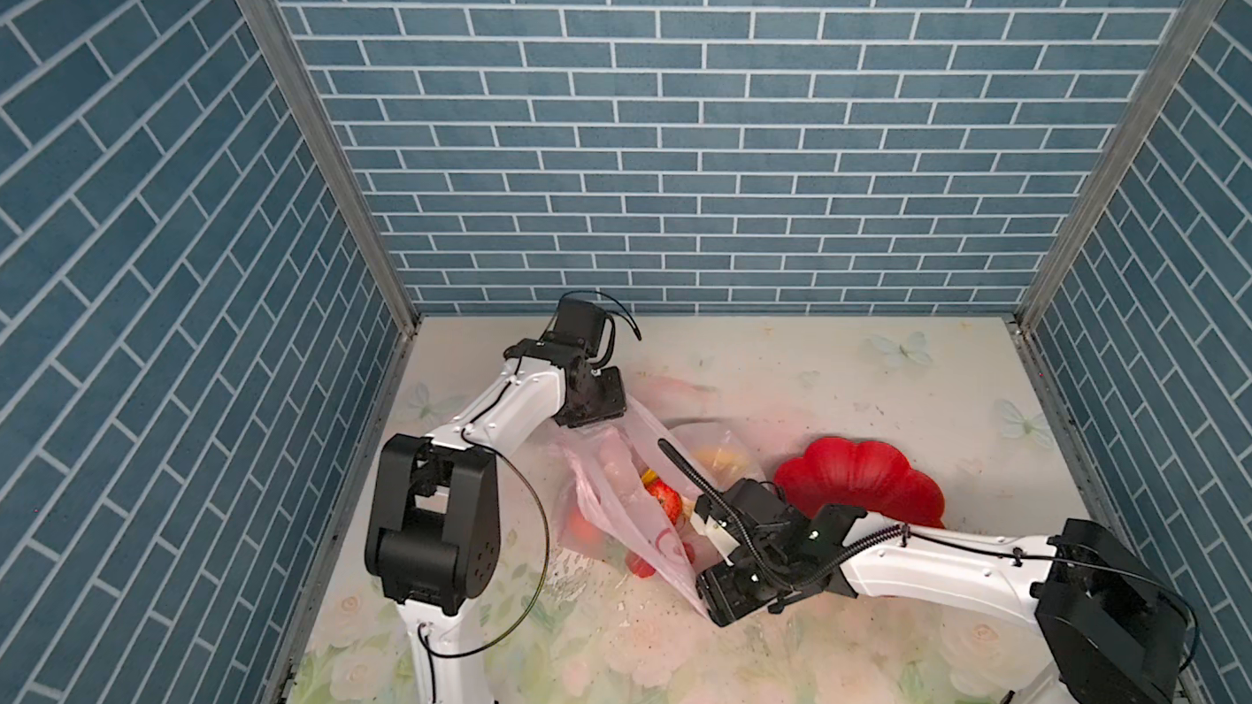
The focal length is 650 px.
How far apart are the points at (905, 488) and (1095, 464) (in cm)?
37.7
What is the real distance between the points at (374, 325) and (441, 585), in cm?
77.8
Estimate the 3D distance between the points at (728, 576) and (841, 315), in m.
0.68
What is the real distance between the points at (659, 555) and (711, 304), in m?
0.58
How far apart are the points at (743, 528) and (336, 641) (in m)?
0.59
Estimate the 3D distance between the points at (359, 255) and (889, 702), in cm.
106.7
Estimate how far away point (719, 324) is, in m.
1.23
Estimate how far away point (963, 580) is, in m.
0.52
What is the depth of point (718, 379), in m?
1.15
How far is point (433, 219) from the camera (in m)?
1.10
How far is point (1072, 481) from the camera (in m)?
1.03
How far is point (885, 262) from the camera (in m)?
1.18
